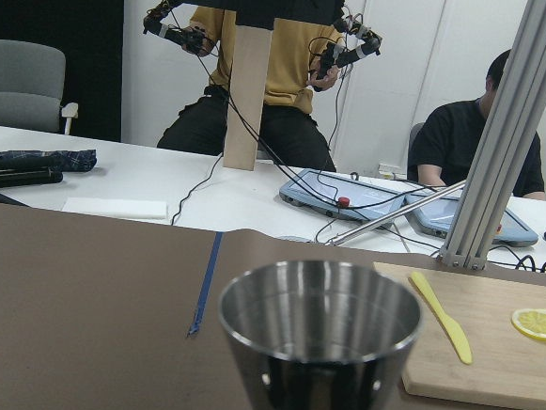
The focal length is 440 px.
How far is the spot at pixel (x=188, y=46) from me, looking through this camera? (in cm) It's roughly 137.9 centimeters from the lens.
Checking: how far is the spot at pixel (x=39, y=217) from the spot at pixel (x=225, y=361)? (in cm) 40.2 centimeters
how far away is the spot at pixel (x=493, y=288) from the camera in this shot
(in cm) 63.5 centimeters.
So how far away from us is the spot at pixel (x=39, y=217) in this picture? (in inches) It's 26.4 inches away.
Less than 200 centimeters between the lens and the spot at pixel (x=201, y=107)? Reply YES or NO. YES
